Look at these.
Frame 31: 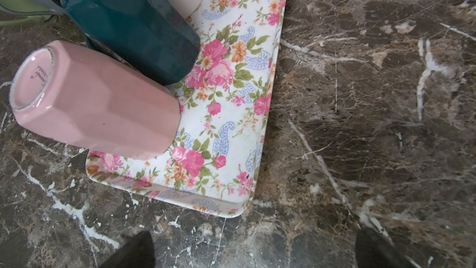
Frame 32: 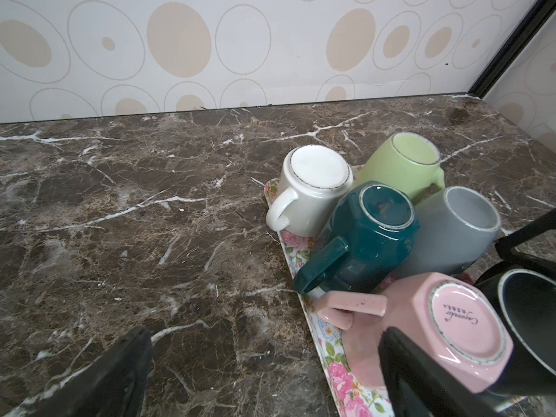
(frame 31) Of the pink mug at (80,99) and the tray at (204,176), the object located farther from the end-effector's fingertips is the pink mug.
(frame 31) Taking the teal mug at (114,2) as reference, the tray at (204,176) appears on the right side in the photo.
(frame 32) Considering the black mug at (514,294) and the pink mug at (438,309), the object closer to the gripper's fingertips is the pink mug.
